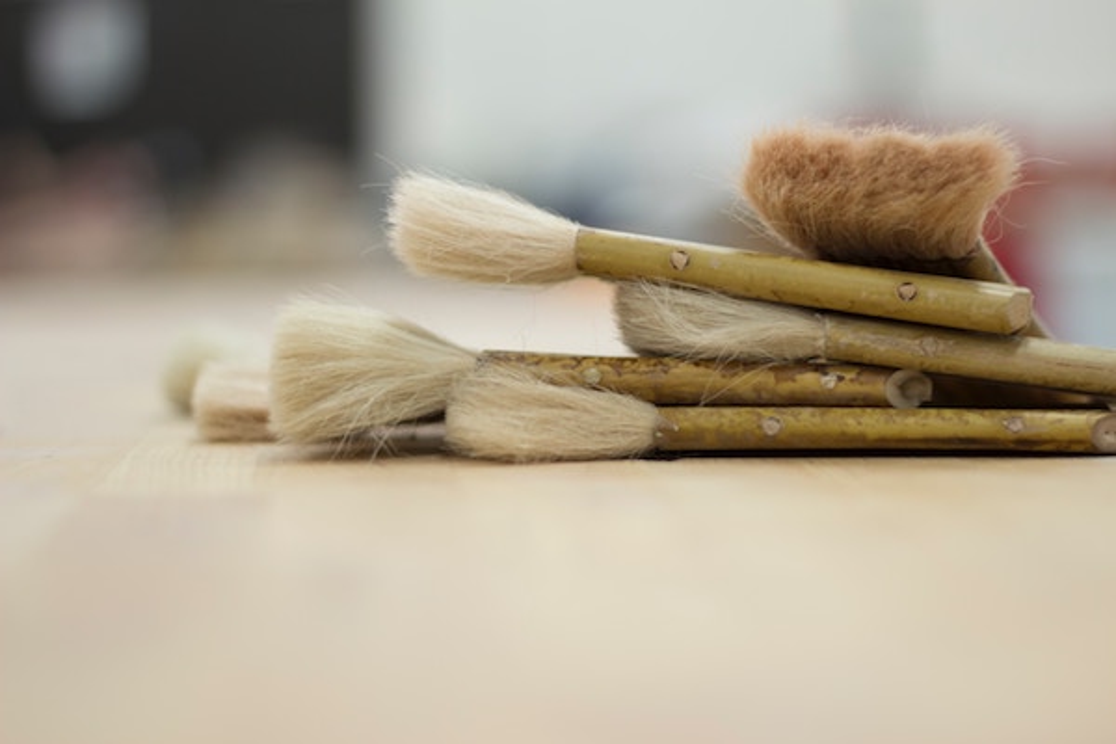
The distance between the lens and pixel (955, 374) is 25.6 inches.
From the viewpoint of this photo, the flat brush at (423, 372) is 26.0 inches away.
Relative to the camera, pixel (800, 144) sits at a depth of 25.3 inches.
From the look of it, the wooden brush handle at (808, 283) is 25.6 inches from the camera.
The camera's distance to the soft bristle bundle at (878, 190) comes out to 25.0 inches.
From where the picture was taken, the white bristle at (544, 419) is about 25.6 inches away.
Going straight from the wooden brush handle at (808, 283) to the soft bristle bundle at (878, 190) covers 1.3 inches.
The camera sees pixel (523, 425) at a depth of 25.6 inches.
